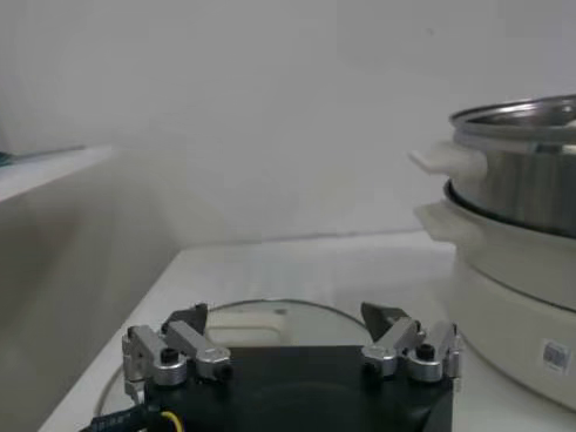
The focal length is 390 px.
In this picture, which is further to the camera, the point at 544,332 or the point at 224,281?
the point at 224,281

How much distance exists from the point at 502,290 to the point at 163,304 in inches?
15.75

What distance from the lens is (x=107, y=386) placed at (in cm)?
37.1

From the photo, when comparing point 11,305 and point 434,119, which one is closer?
point 434,119

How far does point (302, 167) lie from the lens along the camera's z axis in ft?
2.212

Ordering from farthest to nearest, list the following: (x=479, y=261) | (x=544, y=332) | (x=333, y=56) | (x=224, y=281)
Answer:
(x=333, y=56)
(x=224, y=281)
(x=479, y=261)
(x=544, y=332)

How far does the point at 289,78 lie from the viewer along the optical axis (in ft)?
2.071

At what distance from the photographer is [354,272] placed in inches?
22.22

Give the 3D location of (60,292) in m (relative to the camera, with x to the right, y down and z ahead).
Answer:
(-0.467, 0.157, 0.758)

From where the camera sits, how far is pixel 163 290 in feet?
1.834

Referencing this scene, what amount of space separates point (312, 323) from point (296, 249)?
0.230m

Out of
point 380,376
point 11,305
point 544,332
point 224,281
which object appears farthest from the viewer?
point 11,305

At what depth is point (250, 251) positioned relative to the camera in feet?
2.201

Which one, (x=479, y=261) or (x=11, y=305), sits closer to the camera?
(x=479, y=261)

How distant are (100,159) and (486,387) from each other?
1.789 ft

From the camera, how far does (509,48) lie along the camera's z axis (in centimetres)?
60.7

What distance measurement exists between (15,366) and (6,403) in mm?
117

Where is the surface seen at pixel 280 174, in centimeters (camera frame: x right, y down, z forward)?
(-1.4, -7.3, 67.9)

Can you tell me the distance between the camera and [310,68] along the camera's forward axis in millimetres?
626

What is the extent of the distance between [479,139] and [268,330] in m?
0.241

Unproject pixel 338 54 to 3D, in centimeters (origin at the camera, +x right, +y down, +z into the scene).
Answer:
(7.9, -25.6, 61.8)

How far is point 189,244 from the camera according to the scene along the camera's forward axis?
2.373 ft

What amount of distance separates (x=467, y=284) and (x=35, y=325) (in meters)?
0.834
